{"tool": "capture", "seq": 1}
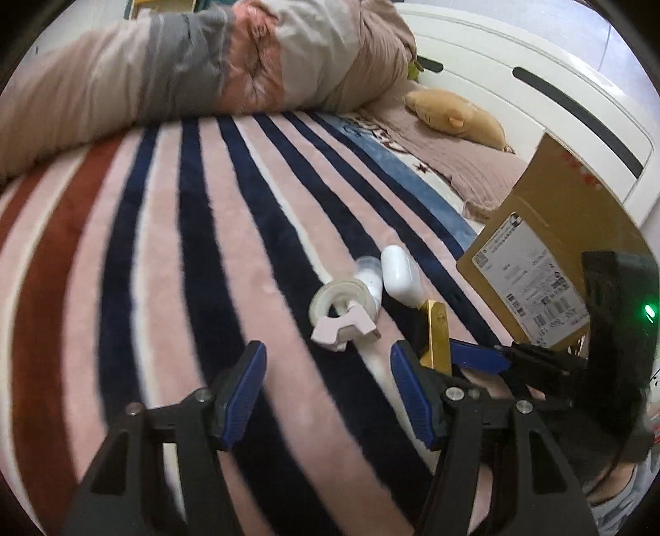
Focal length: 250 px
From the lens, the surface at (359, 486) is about 4.1 inches away.
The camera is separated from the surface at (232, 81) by 12.5 inches.
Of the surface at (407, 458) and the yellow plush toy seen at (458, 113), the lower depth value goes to the surface at (407, 458).
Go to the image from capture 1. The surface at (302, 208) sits 9.5 inches from the camera.
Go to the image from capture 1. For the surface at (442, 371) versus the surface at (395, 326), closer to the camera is the surface at (442, 371).
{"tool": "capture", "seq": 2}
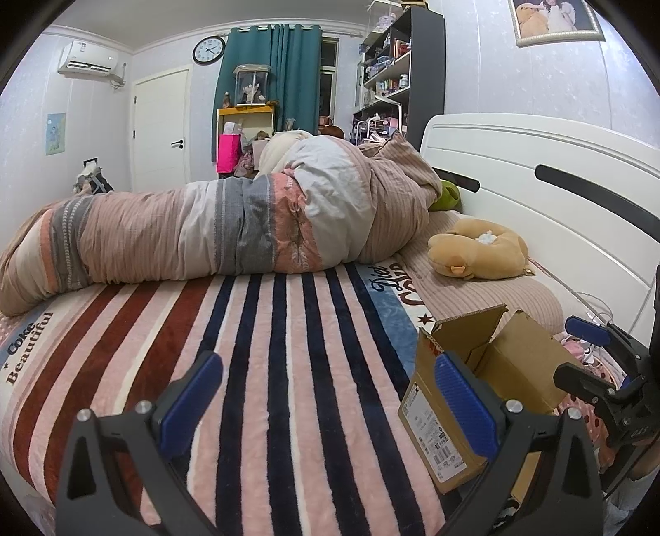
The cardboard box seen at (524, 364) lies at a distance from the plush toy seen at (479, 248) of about 13.7 inches.
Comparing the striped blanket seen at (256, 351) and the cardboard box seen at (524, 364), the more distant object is the striped blanket.
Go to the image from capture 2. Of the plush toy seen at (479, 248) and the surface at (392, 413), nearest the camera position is the surface at (392, 413).
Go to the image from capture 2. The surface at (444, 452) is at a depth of 8.3 inches.
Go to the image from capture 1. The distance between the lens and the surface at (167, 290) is 5.8 inches.
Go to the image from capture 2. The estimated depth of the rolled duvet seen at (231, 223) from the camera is 22.3 inches.
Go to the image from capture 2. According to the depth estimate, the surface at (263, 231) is 23.6 inches from the camera.
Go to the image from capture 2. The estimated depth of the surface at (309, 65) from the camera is 81.1 inches.
